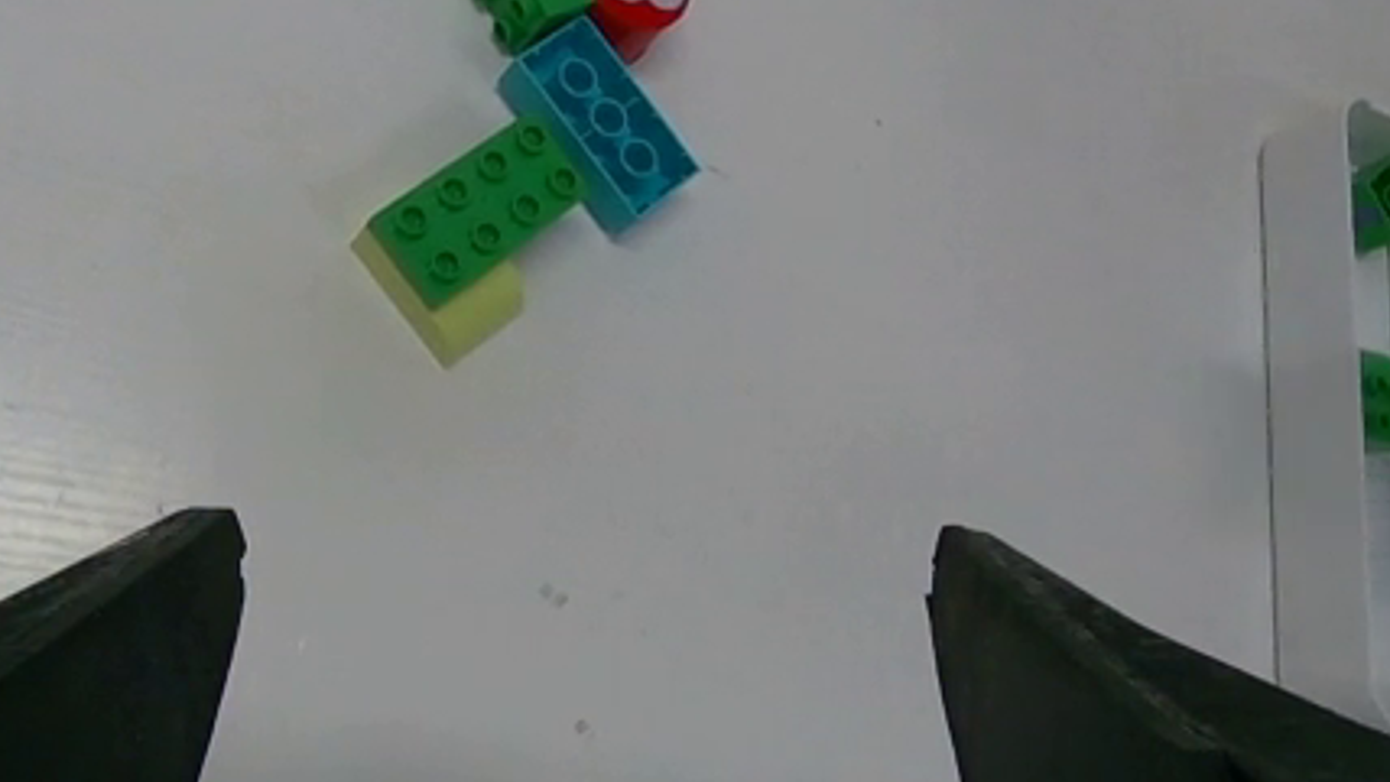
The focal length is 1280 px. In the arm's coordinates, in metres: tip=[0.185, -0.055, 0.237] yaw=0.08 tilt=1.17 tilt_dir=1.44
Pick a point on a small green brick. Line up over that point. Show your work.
Small green brick: pixel (511, 186)
Where the gripper would land: (244, 639)
Gap right in the image ≈ 0.063 m
Gap up in the image ≈ 0.134 m
Image right, in the arm's axes = (cos(yaw), sin(yaw)) = (cos(0.08), sin(0.08)) = (0.997, 0.080)
Image up, in the arm's axes = (-sin(yaw), cos(yaw)) = (-0.080, 0.997)
Move = gap right × image right + gap up × image up = 0.063 × (0.997, 0.080) + 0.134 × (-0.080, 0.997) = (0.052, 0.139) m
Goal = tip + move = (0.185, -0.055) + (0.052, 0.139) = (0.237, 0.084) m
Distance to move = √(0.052² + 0.139²) = 0.148 m
Already lined up (within 0.02 m)? 0.148 ≥ 0.02, so no
